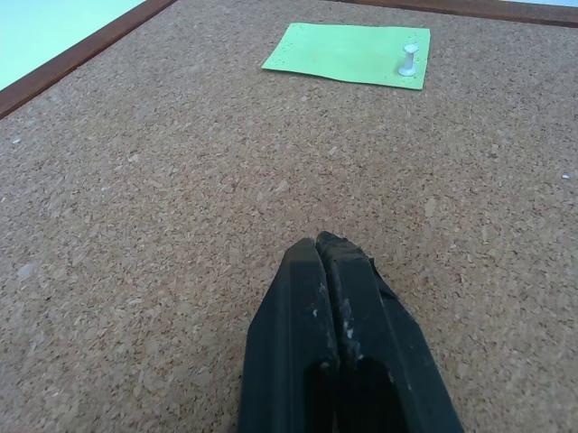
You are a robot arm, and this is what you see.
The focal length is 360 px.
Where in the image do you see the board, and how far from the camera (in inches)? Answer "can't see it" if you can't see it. <180, 179>, 5.1in
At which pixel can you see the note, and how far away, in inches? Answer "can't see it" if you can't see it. <348, 55>, 6.8in
